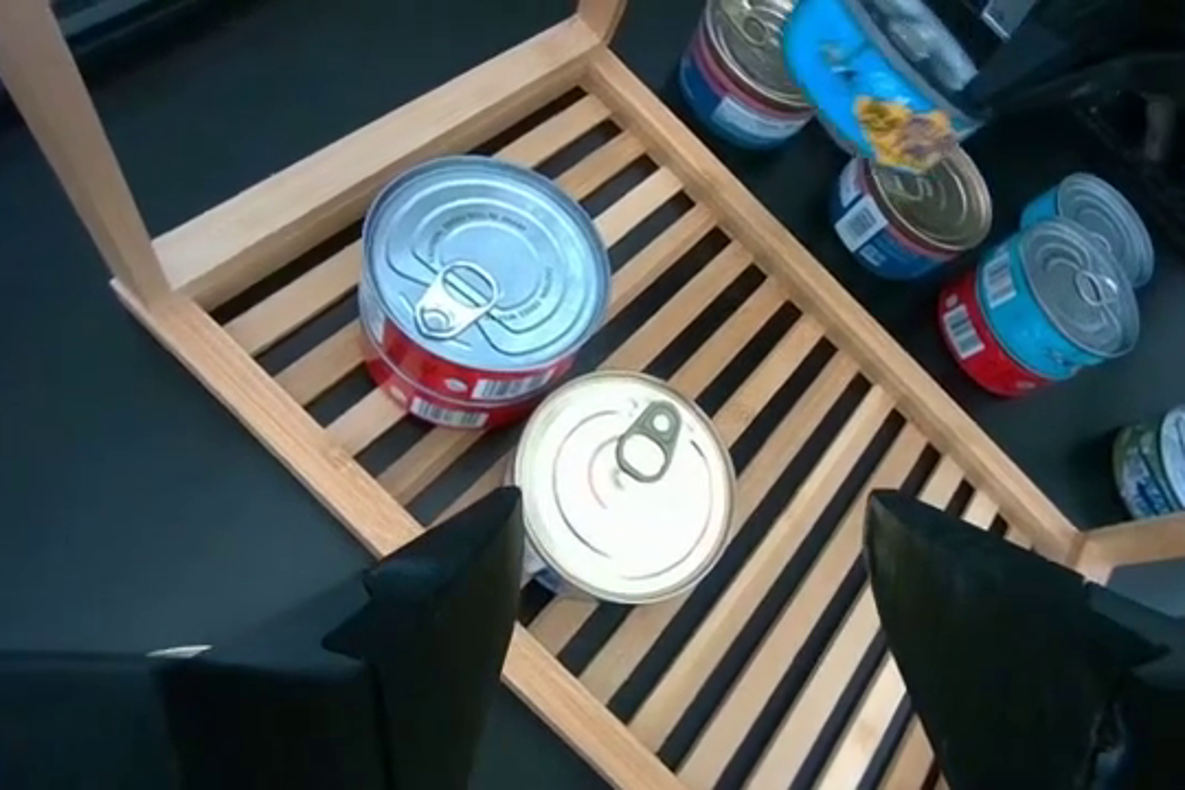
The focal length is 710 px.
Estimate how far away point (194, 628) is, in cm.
23.8
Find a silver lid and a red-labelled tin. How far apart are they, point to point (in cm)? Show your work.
Silver lid: pixel (1080, 286), depth ≈ 38.5 cm
Red-labelled tin: pixel (992, 369), depth ≈ 40.0 cm
Gap across the image ≈ 6.1 cm
Depth gap = 40.0 - 38.5 = 1.5 cm
Total distance = sqrt(gap across the image^2 + depth gap^2) = sqrt(6.1^2 + 1.5^2) = 6.3 cm
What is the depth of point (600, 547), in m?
0.249
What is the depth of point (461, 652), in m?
0.083
